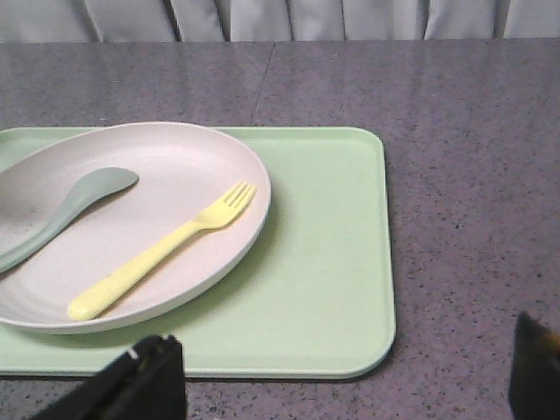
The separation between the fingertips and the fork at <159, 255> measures 29 centimeters.
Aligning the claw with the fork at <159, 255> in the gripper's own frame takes 13 centimeters left and 8 centimeters down.
